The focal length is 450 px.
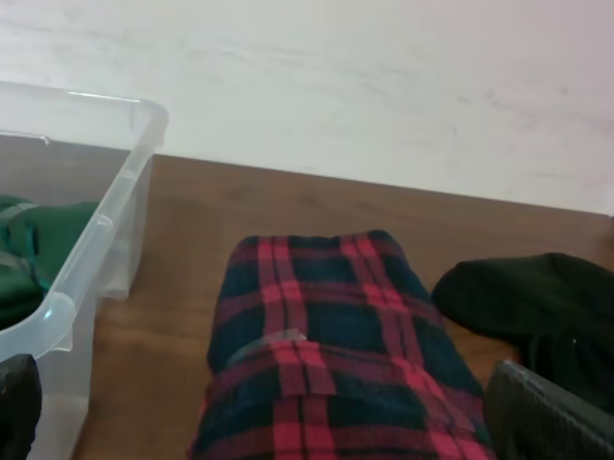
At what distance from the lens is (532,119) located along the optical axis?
632mm

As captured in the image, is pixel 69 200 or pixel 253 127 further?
pixel 253 127

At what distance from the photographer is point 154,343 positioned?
31.2 cm

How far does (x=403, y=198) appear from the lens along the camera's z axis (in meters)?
0.616

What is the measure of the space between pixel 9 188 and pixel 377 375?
12.54 inches

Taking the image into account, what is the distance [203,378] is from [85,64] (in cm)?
42.7

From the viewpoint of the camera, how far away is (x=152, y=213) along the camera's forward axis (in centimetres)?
46.0

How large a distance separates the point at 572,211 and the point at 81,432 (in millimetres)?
696

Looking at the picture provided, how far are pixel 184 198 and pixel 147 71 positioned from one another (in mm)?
173

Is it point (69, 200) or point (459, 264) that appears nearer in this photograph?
point (69, 200)

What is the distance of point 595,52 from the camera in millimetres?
601

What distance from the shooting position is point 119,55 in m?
0.524

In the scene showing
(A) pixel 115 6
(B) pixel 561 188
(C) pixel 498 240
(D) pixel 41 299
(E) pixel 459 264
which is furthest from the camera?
(B) pixel 561 188

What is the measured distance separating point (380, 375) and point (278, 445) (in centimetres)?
7.1

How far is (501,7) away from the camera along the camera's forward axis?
560mm

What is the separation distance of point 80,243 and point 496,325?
330mm

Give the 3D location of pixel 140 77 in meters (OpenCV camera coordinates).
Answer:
(-0.206, -0.189, 0.540)

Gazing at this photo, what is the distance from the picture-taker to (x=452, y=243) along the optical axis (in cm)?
53.4

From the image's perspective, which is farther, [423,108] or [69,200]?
[423,108]

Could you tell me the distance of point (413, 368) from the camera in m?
0.264

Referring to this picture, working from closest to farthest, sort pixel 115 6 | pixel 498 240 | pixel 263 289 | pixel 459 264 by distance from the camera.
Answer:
pixel 263 289, pixel 459 264, pixel 115 6, pixel 498 240

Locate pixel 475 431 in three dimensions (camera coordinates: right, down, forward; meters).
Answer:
(0.084, 0.102, 0.237)

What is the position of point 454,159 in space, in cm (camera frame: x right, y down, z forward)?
(20.0, -9.7, 64.4)
